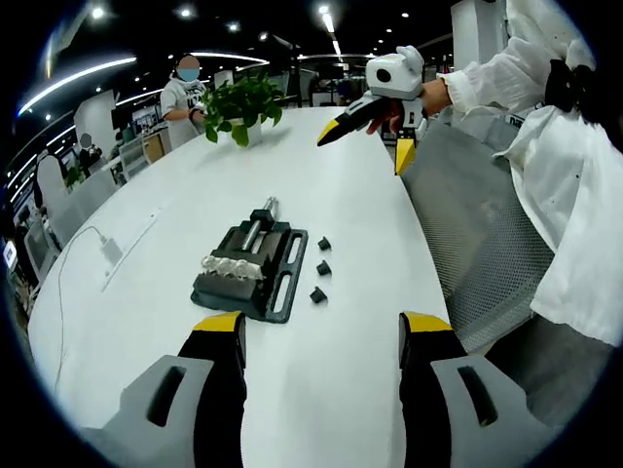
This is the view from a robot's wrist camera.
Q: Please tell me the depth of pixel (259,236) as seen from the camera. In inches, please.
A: 11.7 in
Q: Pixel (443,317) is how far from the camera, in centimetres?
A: 19.3 cm
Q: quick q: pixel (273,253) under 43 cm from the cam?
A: Yes
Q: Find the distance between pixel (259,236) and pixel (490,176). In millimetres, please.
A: 370 mm
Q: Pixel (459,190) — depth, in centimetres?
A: 28.3 cm
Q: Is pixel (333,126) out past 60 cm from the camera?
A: No
